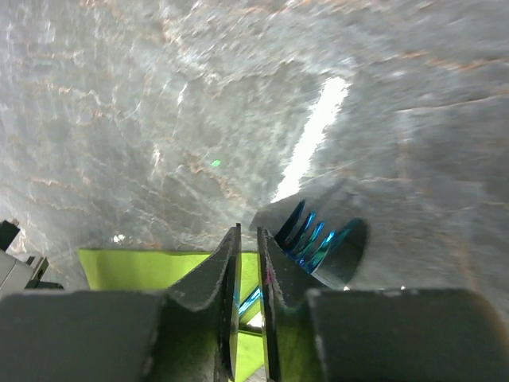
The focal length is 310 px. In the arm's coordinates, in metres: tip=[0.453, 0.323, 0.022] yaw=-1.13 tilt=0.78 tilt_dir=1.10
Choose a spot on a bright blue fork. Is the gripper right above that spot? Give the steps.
Bright blue fork: pixel (312, 239)
Going straight down, the gripper lands at: (257, 229)
Offset right in the picture ≈ 0.029 m
Offset up in the picture ≈ 0.002 m
Picture right, in the arm's axes = (cos(yaw), sin(yaw)) = (cos(-1.13), sin(-1.13)) = (0.427, -0.904)
Picture up, in the arm's axes = (-sin(yaw), cos(yaw)) = (0.904, 0.427)
Move = offset right · picture right + offset up · picture up = 0.029 · (0.427, -0.904) + 0.002 · (0.904, 0.427) = (0.014, -0.025) m
Target = tip + move = (0.453, 0.323) + (0.014, -0.025) = (0.467, 0.298) m
Length of the move = √(0.014² + (-0.025)²) = 0.029 m
Lined up (within 0.02 m)? 0.029 ≥ 0.02, so no
